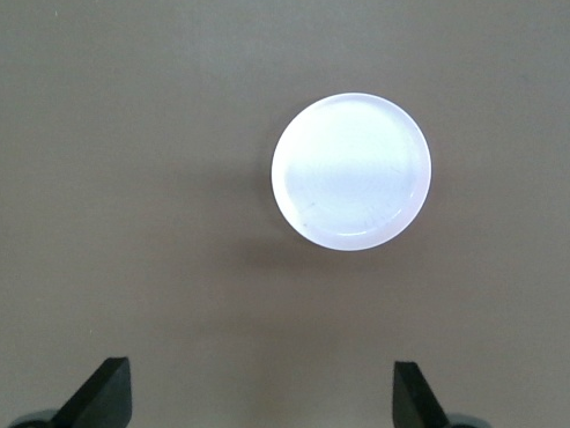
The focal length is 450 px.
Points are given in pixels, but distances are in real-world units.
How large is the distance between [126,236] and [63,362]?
0.678ft

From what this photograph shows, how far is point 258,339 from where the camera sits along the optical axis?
1.947 feet

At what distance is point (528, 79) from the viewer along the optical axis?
0.501 metres

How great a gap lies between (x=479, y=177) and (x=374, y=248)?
0.152m

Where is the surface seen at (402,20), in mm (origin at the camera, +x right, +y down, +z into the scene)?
(131, -214, 488)

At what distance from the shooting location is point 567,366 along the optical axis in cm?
59.3

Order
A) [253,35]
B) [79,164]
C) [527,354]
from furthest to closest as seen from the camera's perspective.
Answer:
[527,354], [79,164], [253,35]

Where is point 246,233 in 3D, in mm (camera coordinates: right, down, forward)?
(-47, 23, 556)

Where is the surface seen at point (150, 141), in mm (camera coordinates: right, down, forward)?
(-157, -85, 528)

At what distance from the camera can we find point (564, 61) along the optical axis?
1.624ft

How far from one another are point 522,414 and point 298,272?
377mm

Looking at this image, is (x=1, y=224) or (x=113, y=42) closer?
(x=113, y=42)

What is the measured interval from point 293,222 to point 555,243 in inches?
13.04

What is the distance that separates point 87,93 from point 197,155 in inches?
5.61

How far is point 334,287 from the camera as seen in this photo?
22.53 inches

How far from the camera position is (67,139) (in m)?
0.529

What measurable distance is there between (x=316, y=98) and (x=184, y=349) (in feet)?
1.203

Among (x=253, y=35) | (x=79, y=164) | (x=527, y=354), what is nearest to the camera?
(x=253, y=35)

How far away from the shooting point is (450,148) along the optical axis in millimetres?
523

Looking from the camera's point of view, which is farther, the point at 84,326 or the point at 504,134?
the point at 84,326

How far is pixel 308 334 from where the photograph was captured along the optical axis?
0.590 m

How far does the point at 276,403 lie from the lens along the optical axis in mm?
618

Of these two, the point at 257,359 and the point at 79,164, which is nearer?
the point at 79,164
